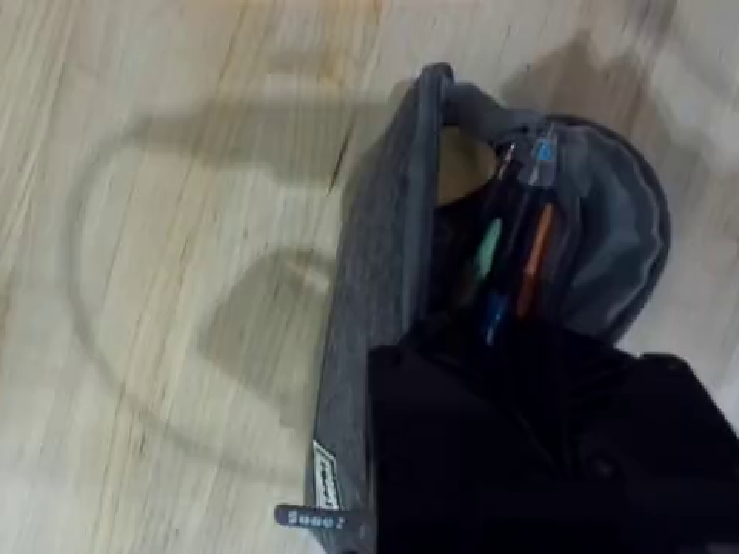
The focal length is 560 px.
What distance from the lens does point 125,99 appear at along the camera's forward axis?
10.39 inches

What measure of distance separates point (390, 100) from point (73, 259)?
0.172 metres

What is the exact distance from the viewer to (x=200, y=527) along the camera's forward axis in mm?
289

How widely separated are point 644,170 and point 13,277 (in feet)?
0.939

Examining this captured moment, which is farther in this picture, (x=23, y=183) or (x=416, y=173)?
(x=23, y=183)

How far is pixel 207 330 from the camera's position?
278mm

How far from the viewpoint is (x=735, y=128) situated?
286 millimetres

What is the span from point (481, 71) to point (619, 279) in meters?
0.122

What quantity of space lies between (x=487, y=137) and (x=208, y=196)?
13.3cm

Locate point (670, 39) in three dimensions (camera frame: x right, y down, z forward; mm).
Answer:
(147, -116, 279)

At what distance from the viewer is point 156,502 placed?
0.286 m

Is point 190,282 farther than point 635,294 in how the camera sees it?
Yes

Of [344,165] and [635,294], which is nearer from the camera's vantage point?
[635,294]

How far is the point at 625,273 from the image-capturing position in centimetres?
21.8

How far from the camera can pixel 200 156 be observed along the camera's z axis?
0.882ft

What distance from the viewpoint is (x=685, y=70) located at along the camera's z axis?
0.921 ft

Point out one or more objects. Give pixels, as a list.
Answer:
- bag (368,308)

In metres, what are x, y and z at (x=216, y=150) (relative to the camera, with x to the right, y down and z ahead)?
(-0.074, -0.061, 0.269)
